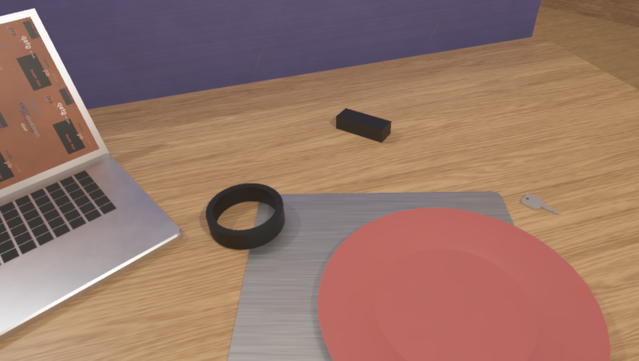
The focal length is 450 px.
The distance from the camera to the block at (x=363, y=125) is 68.2 cm.
The camera is separated from the key at (x=536, y=204) by 55.7 cm.
The straight-line distance between point (x=485, y=286) and the block at (x=363, y=125) is 31.1 cm.
In this photo, of point (x=573, y=225) and point (x=568, y=317), the one closer to the camera is point (x=568, y=317).
